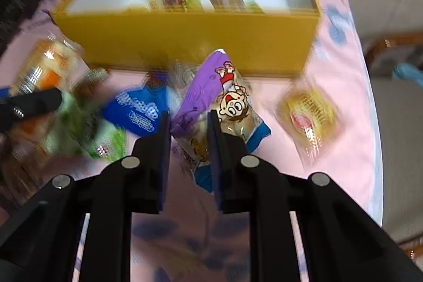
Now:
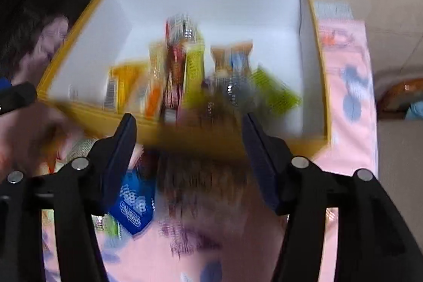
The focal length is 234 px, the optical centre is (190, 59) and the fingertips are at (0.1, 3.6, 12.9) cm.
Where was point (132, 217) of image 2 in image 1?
[144, 123]
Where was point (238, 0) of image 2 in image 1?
out of view
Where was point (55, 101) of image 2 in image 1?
[71, 17]
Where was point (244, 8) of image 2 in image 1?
out of view
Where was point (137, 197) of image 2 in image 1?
[148, 104]
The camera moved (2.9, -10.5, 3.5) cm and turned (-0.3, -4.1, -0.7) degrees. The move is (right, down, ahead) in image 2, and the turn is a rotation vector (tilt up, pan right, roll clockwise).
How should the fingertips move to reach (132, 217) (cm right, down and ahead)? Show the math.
In image 1: (144, 123)
Lens distortion: too large to triangulate
Depth ≈ 20.4 cm
Right of the camera ≈ -6.2 cm
Down from the camera ≈ 16.9 cm
From the fingertips = (right, down, depth) − fingertips = (-6.2, 16.9, 20.4) − (0.1, 3.6, 12.9) = (-6.3, 13.3, 7.5) cm
If I closed now, would that point be between the fingertips? no
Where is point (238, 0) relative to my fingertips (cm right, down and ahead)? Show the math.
In image 1: out of view, so can't triangulate
Depth ≈ 33.8 cm
Right of the camera ≈ 7.2 cm
Down from the camera ≈ -8.9 cm
From the fingertips = (right, down, depth) − fingertips = (7.2, -8.9, 33.8) − (0.1, 3.6, 12.9) = (7.1, -12.5, 20.9) cm
If I closed now, would that point be between the fingertips? no
